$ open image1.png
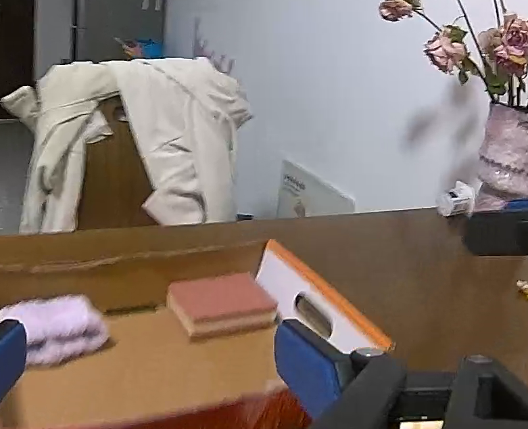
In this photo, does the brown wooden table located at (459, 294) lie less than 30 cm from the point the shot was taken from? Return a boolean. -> False
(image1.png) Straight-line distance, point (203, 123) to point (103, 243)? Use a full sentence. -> The segment joining point (203, 123) and point (103, 243) has a length of 61.9 cm.
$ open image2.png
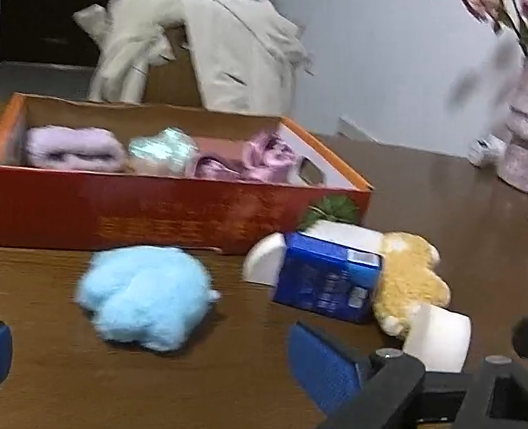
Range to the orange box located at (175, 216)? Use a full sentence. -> The depth of the orange box located at (175, 216) is 39.8 cm.
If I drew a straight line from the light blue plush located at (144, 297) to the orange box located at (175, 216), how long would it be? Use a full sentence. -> The Euclidean distance from the light blue plush located at (144, 297) to the orange box located at (175, 216) measures 10.6 cm.
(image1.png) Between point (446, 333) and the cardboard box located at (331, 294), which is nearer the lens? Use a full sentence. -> Checking the cardboard box located at (331, 294) against point (446, 333), the one with less depth is the cardboard box located at (331, 294).
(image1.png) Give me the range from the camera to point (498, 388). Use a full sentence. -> The scene depth at point (498, 388) is 9.3 cm.
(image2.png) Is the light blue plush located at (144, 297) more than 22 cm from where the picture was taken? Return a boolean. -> True
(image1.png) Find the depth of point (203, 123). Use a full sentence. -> The distance from the camera to point (203, 123) comes out to 123.0 cm.
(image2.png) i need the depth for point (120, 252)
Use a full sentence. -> From the look of it, point (120, 252) is 33.8 cm from the camera.
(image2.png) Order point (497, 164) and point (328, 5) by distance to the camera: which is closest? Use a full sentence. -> Measured from the camera, the closer of point (497, 164) and point (328, 5) is point (497, 164).
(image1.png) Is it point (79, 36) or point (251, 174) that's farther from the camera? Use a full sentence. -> In terms of distance to the camera, between point (79, 36) and point (251, 174) the larger belongs to point (79, 36).
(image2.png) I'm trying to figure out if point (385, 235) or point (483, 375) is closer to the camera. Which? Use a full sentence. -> Of point (385, 235) and point (483, 375), nearest the camera position is point (483, 375).
